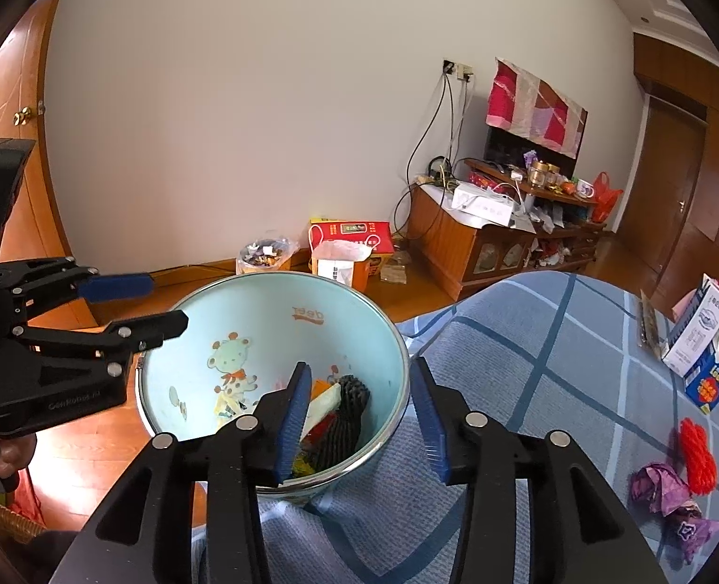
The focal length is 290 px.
Which is further into the scene, the surface at 390,430 or the surface at 208,173? Return JSON. -> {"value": "surface at 208,173"}
How far away from the viewer does the surface at 149,375 sit in meters? Return JSON. -> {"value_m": 0.181}
From the camera, how far is the surface at 398,106 in meters? Return JSON. -> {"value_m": 1.120}
how far the surface at 398,106 from the surface at 208,173
Answer in meters. Return JSON. -> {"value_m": 0.877}
Find out if the surface at 478,363 is farther than 0.4 m from the camera
Return JSON. -> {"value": false}
